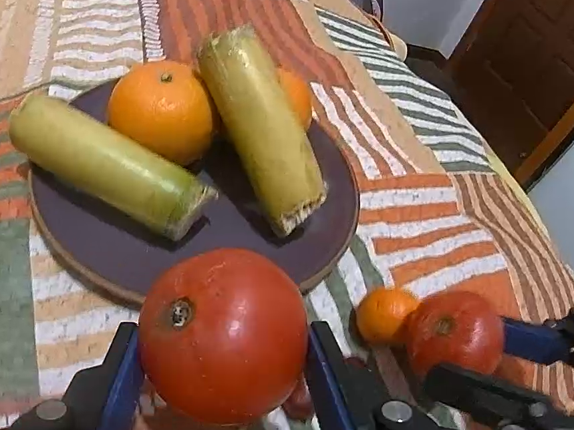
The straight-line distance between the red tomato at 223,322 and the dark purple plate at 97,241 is 120 mm.
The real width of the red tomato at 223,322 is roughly 45 mm.
